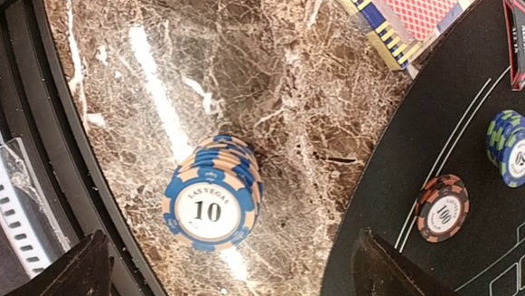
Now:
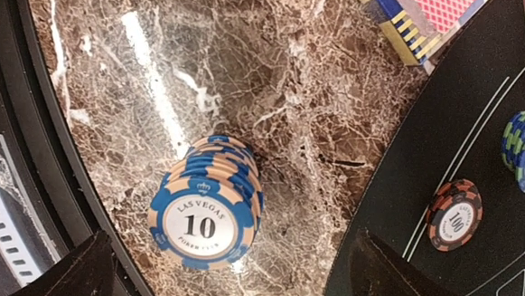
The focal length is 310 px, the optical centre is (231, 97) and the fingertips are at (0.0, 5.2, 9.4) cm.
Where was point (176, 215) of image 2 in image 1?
[187, 202]
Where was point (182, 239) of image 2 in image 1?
[192, 223]
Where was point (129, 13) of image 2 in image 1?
[141, 26]
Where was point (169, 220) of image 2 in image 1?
[180, 206]
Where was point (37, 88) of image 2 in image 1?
[55, 94]
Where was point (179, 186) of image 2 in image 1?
[189, 175]
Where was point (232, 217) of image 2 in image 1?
[235, 202]
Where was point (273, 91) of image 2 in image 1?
[271, 96]
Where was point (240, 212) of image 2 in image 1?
[243, 197]
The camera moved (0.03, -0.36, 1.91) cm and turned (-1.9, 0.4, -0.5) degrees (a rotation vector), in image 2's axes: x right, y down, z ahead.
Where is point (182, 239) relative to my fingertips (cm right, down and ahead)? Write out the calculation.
Same point in image 1: (192, 223)
Lens distortion: too large to triangulate
Depth by eye: about 10.6 cm
Right of the camera: about -1.8 cm
Down from the camera: about 5.3 cm
From the fingertips = (right, down, depth) - fingertips = (-1.8, 5.3, 10.6) - (0.0, 5.2, 9.4) = (-1.8, 0.1, 1.2) cm
Between the fingers? maybe
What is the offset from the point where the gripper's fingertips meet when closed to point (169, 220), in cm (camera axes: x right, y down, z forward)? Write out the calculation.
Same point in image 1: (180, 206)
Lens distortion: too large to triangulate
Depth by eye: about 10.6 cm
Right of the camera: about -2.3 cm
Down from the camera: about 4.5 cm
From the fingertips = (right, down, depth) - fingertips = (-2.3, 4.5, 10.6) - (0.0, 5.2, 9.4) = (-2.3, -0.7, 1.2) cm
Between the fingers? maybe
